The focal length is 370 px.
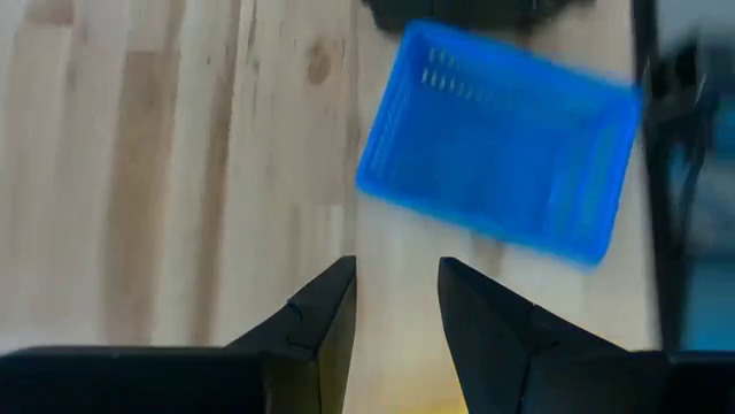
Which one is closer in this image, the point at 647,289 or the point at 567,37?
the point at 647,289

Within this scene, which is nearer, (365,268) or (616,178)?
(616,178)

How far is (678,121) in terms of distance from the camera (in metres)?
0.280

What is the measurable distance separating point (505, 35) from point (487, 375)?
30.5 centimetres

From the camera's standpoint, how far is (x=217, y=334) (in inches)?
10.53

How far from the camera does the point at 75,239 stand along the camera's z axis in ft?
0.895

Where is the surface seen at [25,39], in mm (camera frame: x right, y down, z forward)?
(-272, -135, 291)

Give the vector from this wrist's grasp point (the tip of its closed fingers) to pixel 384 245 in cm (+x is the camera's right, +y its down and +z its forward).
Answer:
(0.0, 0.7, 17.0)

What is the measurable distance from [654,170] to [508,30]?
0.162 metres

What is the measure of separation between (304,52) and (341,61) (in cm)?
3.0

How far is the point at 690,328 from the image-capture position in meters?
0.277

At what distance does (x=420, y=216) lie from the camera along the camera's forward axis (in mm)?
283

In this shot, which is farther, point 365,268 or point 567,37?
point 567,37

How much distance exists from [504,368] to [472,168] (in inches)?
9.28

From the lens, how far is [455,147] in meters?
0.290

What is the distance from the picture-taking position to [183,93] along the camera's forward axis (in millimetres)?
290

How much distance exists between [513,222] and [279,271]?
18.1cm

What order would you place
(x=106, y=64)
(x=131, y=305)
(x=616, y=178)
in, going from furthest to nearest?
(x=106, y=64) → (x=131, y=305) → (x=616, y=178)

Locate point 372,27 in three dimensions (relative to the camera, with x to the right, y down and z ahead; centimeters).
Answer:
(0.2, -15.0, 30.2)

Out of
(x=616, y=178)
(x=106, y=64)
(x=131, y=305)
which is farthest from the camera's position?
(x=106, y=64)

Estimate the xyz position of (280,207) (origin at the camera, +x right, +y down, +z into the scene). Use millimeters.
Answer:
(-68, -2, 281)

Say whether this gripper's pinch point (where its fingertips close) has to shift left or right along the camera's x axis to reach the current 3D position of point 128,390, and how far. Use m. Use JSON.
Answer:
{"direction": "left", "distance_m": 0.033}

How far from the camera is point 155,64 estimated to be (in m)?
0.292

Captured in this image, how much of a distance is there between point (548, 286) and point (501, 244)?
47 mm

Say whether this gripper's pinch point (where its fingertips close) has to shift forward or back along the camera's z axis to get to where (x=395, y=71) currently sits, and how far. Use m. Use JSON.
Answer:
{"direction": "forward", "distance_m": 0.124}

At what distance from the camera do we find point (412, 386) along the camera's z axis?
0.877 ft

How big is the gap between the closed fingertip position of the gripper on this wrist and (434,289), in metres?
0.176
